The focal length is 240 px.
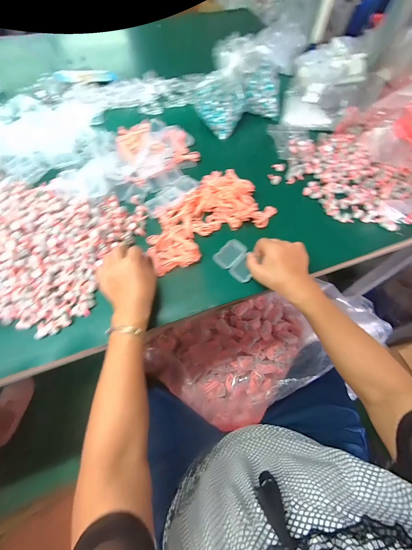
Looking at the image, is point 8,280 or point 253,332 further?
point 253,332

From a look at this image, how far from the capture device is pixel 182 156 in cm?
54.5

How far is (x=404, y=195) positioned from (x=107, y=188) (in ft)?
2.010

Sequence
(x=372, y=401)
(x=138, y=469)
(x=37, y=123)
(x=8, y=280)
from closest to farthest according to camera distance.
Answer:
(x=138, y=469) < (x=372, y=401) < (x=8, y=280) < (x=37, y=123)

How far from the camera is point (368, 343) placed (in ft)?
1.109

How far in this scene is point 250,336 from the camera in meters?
0.687

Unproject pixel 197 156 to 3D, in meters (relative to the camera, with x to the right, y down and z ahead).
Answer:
(-0.020, -0.276, 0.554)

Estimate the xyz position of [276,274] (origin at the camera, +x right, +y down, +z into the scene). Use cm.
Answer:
(11.1, 0.0, 37.3)

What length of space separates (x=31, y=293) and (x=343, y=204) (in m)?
0.610

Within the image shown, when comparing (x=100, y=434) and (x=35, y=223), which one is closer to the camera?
(x=100, y=434)

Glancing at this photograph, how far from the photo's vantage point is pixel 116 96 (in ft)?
2.218

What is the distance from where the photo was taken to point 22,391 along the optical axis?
37.67 inches

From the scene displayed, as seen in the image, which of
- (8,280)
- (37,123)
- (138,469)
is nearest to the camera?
(138,469)

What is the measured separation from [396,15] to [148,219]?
2.543ft

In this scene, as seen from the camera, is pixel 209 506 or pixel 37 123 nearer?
pixel 209 506

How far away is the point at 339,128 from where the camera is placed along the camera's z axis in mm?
569

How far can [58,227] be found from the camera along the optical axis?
1.318ft

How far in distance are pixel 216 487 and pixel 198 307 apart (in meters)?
0.245

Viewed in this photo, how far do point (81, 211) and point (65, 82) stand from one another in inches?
20.76

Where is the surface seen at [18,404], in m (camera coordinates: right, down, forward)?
(-0.743, 0.515, 0.945)

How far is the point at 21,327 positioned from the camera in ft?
1.218

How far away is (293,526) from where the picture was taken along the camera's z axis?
0.222m

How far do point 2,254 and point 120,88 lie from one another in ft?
1.880
